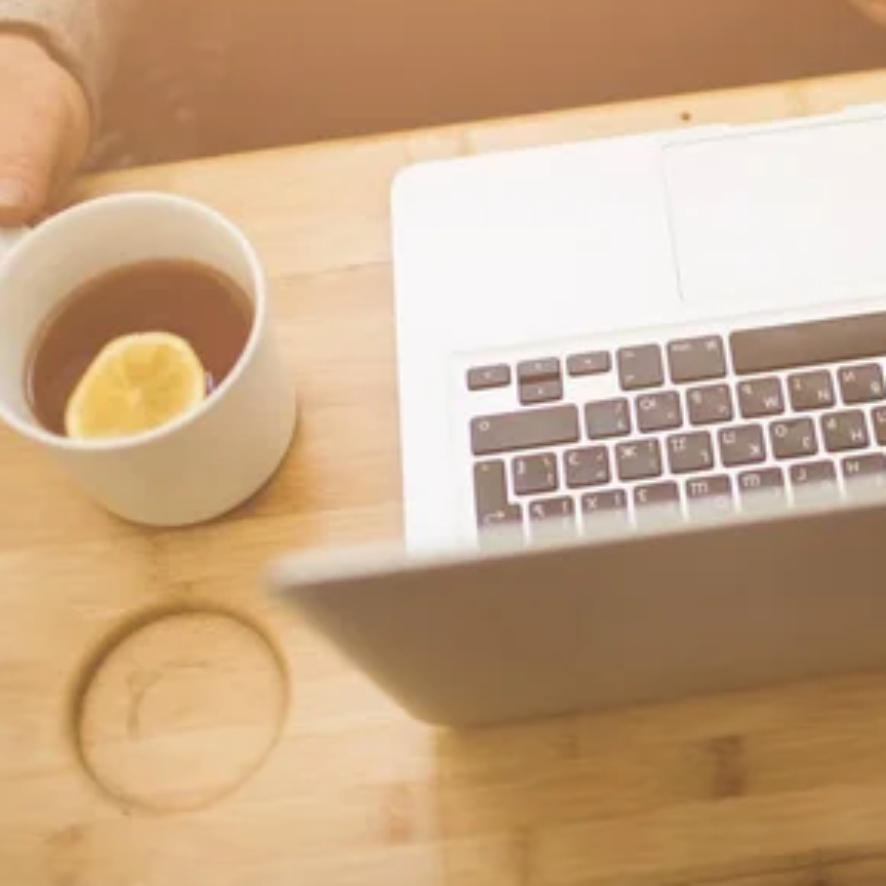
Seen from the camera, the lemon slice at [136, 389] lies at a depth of 737mm.
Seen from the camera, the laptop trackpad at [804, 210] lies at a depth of 811mm.
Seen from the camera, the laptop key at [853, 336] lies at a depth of 761mm.
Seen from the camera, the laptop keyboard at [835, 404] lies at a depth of 749mm.
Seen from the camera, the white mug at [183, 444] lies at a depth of 708mm.
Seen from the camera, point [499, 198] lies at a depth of 817mm.
